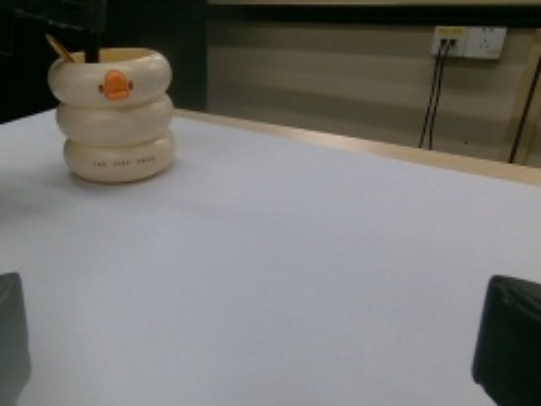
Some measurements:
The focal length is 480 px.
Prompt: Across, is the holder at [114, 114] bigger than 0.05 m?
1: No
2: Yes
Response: 2

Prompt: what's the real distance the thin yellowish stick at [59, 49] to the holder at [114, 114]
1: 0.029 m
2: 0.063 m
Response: 2

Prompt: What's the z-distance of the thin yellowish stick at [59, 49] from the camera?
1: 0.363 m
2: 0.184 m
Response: 1

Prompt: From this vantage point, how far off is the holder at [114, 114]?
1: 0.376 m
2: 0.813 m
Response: 1

